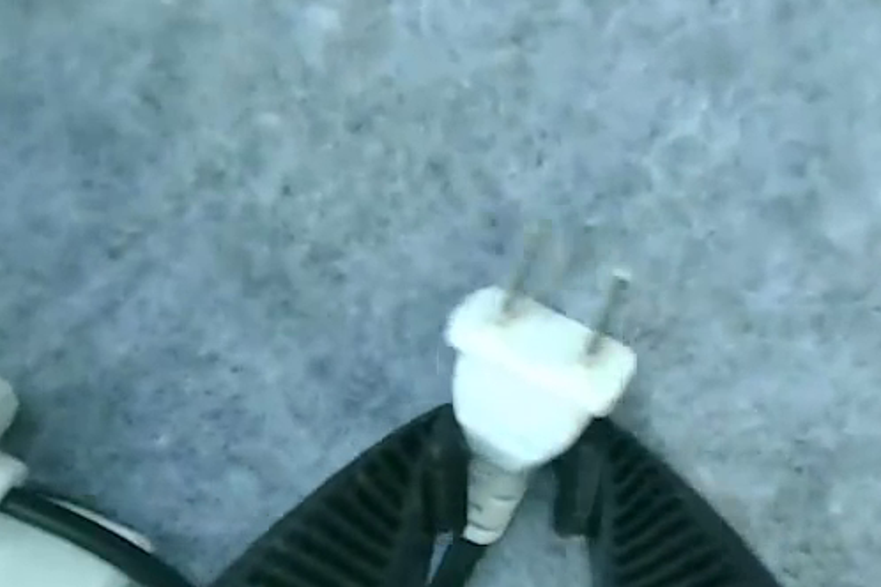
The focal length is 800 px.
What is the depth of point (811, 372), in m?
0.109
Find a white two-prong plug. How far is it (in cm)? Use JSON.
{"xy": [536, 373], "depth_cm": 10.0}
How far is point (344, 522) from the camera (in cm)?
9.7
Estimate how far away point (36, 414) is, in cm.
12.6
